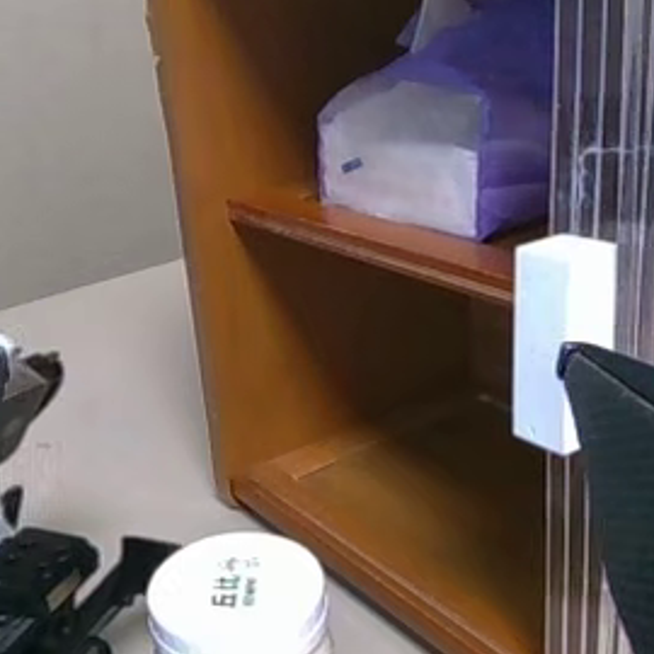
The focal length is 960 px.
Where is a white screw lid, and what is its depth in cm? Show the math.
Location: (238, 601)
Edge pixels: (148, 606), (325, 606)
Apparent size = 325 − 148 = 177 px
True size ≈ 5.1 cm
Distance from the camera = focal length × true size / apparent size = 960 × 5.1 / 177 = 27.7 cm
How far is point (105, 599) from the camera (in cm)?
33.2
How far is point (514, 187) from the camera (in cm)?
32.8
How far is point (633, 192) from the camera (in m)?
0.235
